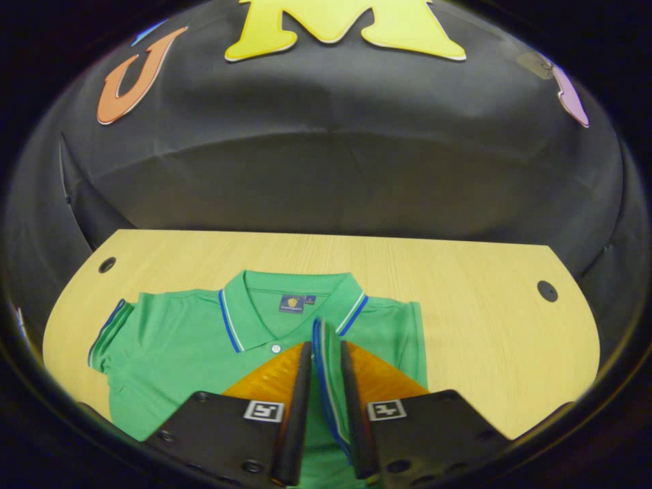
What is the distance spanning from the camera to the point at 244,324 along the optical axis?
21.2cm

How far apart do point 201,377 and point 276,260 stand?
213 mm

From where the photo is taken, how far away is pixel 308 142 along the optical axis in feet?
0.884

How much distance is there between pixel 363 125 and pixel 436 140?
4.06 inches

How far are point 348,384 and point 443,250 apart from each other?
1.018 ft

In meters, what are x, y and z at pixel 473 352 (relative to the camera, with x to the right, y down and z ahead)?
(0.164, 0.133, 0.172)

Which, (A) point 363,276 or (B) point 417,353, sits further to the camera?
(A) point 363,276

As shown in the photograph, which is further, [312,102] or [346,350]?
[312,102]

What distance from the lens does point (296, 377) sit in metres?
0.094

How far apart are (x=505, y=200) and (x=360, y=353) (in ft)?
1.221

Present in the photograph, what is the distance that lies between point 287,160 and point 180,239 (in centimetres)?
28.0

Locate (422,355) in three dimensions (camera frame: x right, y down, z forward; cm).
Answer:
(9.8, 12.7, 17.9)

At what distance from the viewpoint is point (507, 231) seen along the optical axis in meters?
0.322

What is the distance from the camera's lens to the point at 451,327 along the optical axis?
0.206 metres

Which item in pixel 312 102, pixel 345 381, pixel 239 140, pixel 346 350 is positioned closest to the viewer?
pixel 345 381

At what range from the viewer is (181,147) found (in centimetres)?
27.4

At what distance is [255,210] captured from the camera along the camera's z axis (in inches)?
14.09

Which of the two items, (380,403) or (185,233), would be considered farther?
(185,233)

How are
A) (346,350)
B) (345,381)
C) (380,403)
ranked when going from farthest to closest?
(346,350) > (345,381) > (380,403)

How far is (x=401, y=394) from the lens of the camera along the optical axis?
0.238 feet

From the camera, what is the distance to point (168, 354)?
0.537 ft

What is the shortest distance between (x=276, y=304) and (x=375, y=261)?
157mm

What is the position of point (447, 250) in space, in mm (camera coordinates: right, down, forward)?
(204, 11, 326)
